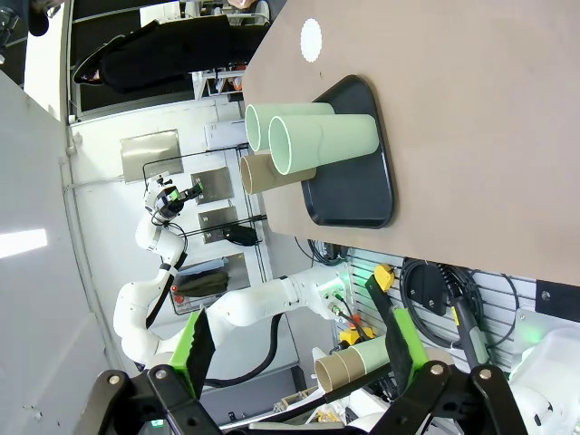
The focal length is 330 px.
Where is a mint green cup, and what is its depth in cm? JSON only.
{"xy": [304, 140], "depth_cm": 43.8}
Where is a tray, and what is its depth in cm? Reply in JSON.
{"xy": [349, 194], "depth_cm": 62.9}
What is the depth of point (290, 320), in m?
4.57
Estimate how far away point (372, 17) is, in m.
0.43
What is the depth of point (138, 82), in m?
2.15
